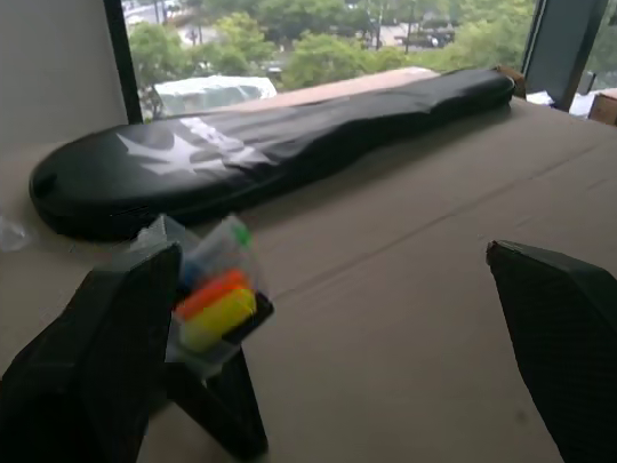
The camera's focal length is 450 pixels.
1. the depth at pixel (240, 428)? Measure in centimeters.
17.7 centimetres
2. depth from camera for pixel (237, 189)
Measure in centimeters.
36.8 centimetres
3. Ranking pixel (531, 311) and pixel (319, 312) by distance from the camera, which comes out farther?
pixel (319, 312)
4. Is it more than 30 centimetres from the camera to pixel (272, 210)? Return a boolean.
true
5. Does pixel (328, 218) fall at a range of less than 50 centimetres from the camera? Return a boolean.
true
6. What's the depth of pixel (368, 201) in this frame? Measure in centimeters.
38.5 centimetres
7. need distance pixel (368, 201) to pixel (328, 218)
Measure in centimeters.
4.6 centimetres
